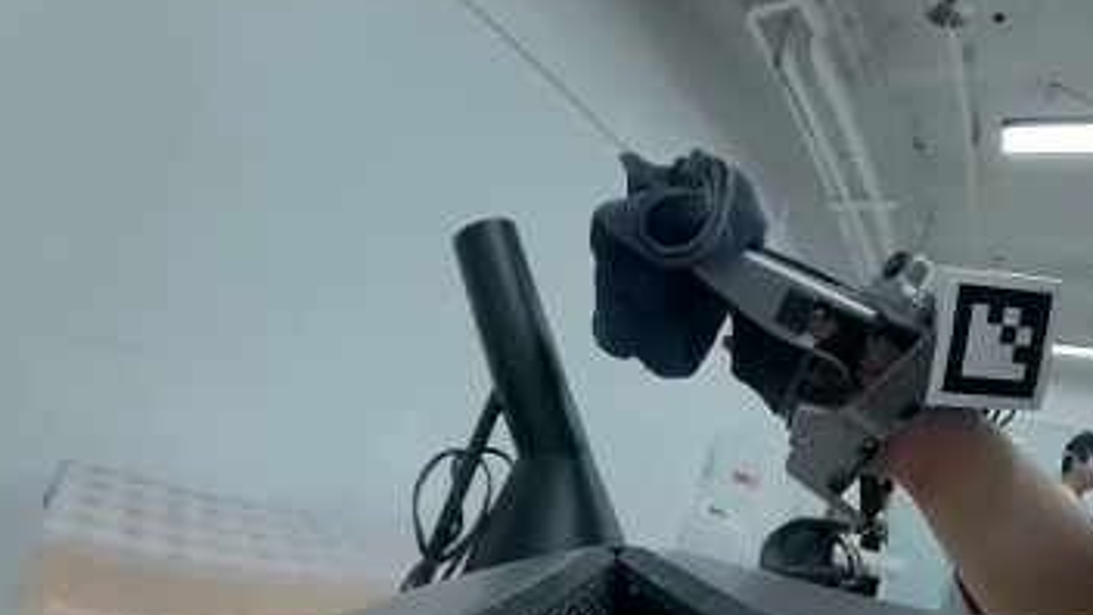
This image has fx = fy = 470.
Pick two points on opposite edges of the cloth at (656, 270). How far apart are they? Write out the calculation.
Physical size ≈ 12.3 cm
Edges: (618, 354), (710, 157)
Apparent size = √((710 - 618)² + (354 - 157)²) = 217 px
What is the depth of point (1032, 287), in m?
0.173
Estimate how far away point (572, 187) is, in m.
1.561
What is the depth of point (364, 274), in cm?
106.6
